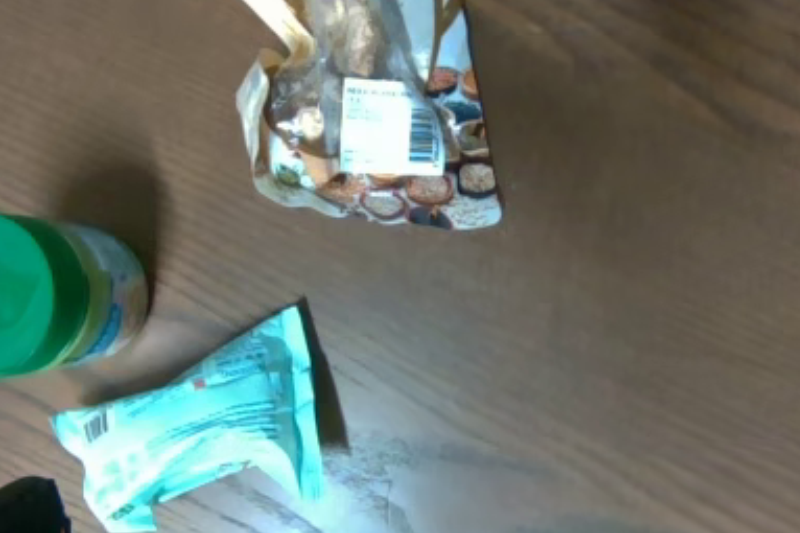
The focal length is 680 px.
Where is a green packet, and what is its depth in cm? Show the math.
Pixel: (226, 421)
Endpoints: (86, 501), (314, 398)
Size in the image = sqrt((314 - 86)^2 + (501 - 398)^2) = 250 px
Real size: about 11.0 cm
Distance = focal length * real size / size in the image = 680 * 11.0 / 250 = 29.9 cm
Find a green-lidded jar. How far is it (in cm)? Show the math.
Pixel: (21, 287)
Endpoints: (24, 218), (24, 373)
Size in the image = 373 - 218 = 155 px
Real size: about 5.9 cm
Distance = focal length * real size / size in the image = 680 * 5.9 / 155 = 25.9 cm
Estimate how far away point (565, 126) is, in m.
0.321
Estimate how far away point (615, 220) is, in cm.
31.8
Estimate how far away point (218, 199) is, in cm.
33.8
